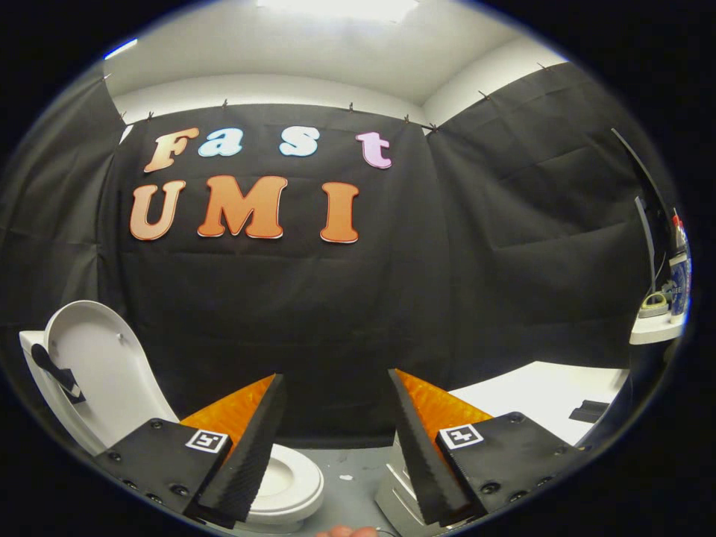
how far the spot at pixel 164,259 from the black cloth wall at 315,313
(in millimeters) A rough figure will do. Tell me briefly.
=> I'd say 800mm.
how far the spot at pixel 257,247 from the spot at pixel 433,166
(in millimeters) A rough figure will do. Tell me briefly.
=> I'd say 1140mm.
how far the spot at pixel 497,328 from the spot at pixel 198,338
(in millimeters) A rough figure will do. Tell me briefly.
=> I'd say 1430mm.
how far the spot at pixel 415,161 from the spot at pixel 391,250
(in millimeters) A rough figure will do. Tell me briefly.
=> I'd say 677mm.
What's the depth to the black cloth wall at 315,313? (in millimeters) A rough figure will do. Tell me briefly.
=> Somewhere near 1032mm.
